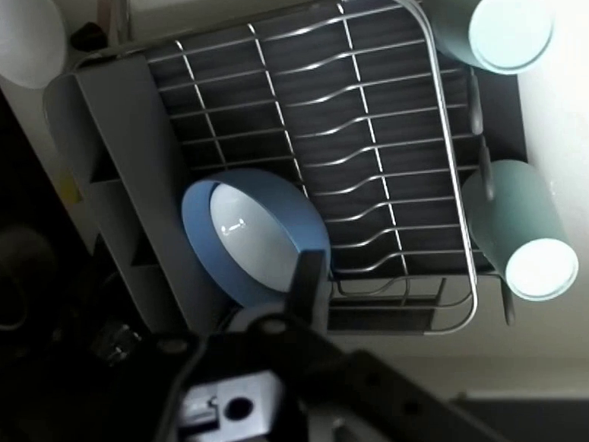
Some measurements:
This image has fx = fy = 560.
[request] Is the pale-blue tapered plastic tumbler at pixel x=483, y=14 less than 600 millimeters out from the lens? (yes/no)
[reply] Yes.
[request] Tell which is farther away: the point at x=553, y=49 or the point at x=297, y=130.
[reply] point at x=297, y=130
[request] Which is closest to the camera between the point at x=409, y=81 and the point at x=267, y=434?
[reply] point at x=267, y=434
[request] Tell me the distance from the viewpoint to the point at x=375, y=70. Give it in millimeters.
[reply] 504
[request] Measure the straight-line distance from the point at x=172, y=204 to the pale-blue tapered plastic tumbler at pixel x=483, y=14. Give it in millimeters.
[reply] 383
